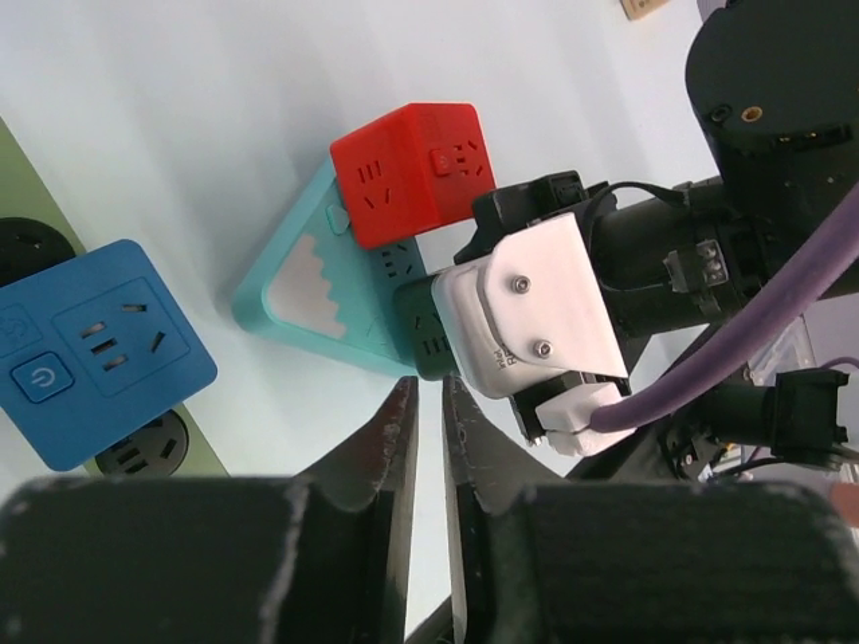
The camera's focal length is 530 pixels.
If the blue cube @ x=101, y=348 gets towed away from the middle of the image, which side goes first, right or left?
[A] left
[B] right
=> [A]
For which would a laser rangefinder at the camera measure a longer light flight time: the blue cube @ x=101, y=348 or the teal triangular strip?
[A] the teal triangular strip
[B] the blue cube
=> [A]
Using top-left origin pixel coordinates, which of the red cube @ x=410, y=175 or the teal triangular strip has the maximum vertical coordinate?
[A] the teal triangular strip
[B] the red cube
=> [A]
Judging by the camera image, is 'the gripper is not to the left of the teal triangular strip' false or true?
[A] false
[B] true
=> [B]
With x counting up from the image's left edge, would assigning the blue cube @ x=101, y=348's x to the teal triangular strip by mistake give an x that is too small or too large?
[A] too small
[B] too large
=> [A]
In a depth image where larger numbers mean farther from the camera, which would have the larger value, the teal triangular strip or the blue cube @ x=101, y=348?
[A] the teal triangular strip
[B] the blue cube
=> [A]
